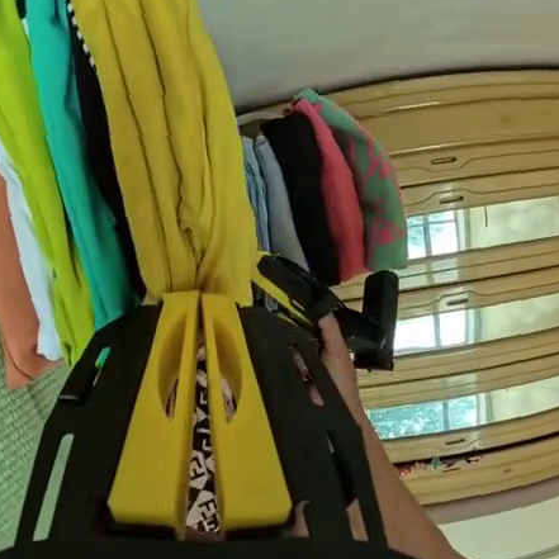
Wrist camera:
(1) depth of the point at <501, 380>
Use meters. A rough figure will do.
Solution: ~1.51 meters
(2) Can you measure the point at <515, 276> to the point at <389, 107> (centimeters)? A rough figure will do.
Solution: ~85 centimeters
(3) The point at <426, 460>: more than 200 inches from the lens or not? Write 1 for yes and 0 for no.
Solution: 0
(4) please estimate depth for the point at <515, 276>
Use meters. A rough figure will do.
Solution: ~1.38 meters
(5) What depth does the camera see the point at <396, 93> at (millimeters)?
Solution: ~1282 millimeters
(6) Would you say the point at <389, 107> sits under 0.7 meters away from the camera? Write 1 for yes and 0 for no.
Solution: 0
